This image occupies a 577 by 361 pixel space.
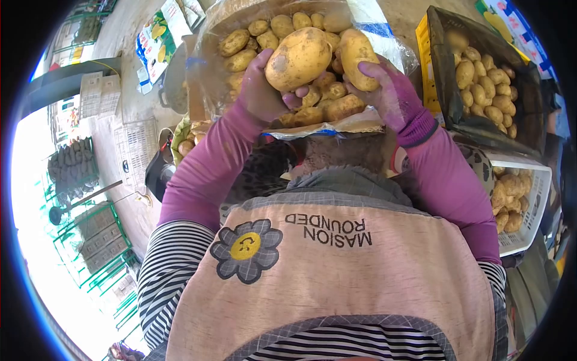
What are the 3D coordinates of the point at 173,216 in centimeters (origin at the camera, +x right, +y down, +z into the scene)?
(-18.6, 5.0, 23.6)

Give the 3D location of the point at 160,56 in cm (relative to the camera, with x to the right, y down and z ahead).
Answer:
(-81.4, -77.4, 69.0)

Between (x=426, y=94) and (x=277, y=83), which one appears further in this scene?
(x=426, y=94)

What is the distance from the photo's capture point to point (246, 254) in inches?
5.77

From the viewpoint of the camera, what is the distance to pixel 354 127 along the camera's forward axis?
29.0 cm

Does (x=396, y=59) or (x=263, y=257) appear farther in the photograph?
(x=396, y=59)

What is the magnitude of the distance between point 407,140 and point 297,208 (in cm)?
17.9

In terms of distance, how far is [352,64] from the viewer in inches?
8.53

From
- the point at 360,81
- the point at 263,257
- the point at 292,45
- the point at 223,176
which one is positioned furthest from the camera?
the point at 223,176

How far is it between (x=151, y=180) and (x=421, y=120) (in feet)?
3.788

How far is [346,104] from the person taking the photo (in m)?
0.384

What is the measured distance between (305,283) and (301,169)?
2.140 feet

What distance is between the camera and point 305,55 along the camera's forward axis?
0.184 meters

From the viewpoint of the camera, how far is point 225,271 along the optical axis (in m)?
0.133

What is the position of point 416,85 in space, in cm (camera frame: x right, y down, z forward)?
(44.5, -35.8, 49.0)

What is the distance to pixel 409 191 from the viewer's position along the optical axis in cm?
33.6

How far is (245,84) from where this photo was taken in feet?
0.794

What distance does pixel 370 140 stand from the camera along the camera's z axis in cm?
64.4

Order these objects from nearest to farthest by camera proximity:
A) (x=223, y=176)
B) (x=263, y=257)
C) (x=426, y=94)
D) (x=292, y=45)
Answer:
(x=263, y=257), (x=292, y=45), (x=223, y=176), (x=426, y=94)

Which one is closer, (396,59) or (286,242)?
(286,242)

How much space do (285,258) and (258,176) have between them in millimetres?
338

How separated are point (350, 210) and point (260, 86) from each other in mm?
216

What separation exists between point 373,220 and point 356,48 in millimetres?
225
